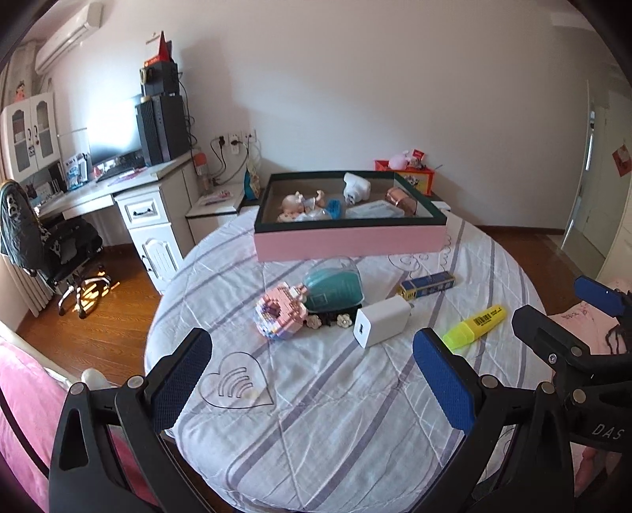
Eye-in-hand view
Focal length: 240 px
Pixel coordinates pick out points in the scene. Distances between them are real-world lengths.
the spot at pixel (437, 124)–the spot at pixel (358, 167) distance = 643 millimeters
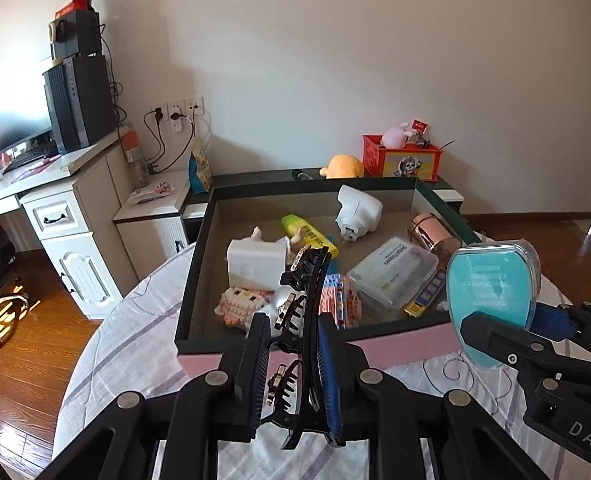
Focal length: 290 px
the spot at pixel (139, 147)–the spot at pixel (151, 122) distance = 130 millimeters
